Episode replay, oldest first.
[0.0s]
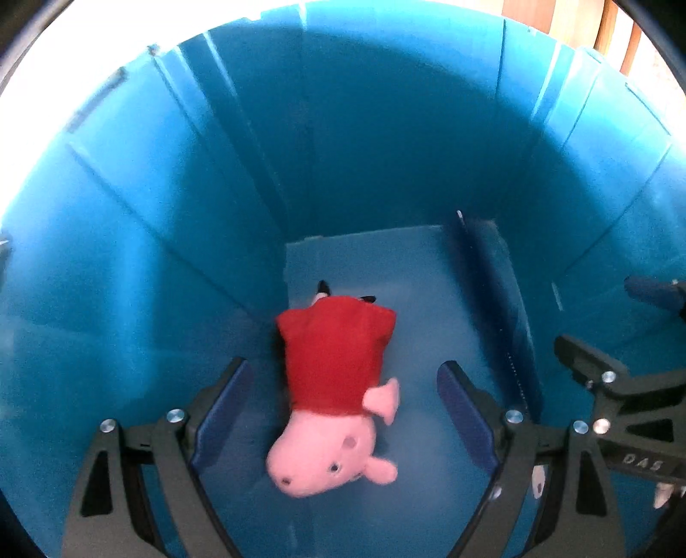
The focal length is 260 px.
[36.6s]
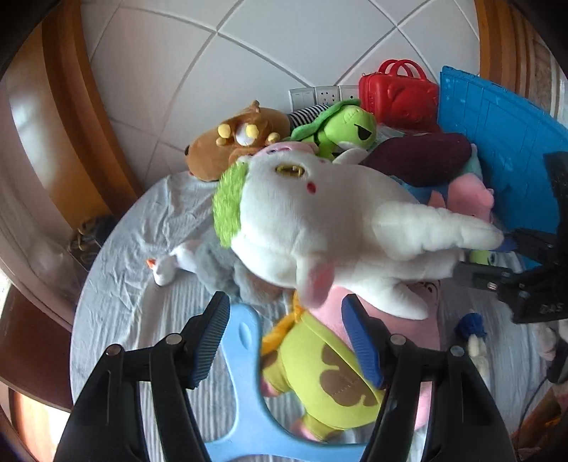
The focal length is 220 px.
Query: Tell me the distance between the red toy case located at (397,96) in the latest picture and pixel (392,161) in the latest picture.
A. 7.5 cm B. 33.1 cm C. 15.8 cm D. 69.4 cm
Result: B
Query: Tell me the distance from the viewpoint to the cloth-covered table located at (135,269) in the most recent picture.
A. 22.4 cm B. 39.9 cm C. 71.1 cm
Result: B
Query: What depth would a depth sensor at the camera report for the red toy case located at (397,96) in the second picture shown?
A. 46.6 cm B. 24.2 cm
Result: A
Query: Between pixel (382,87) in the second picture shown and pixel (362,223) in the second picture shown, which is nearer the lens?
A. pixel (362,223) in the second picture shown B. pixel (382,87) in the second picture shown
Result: A
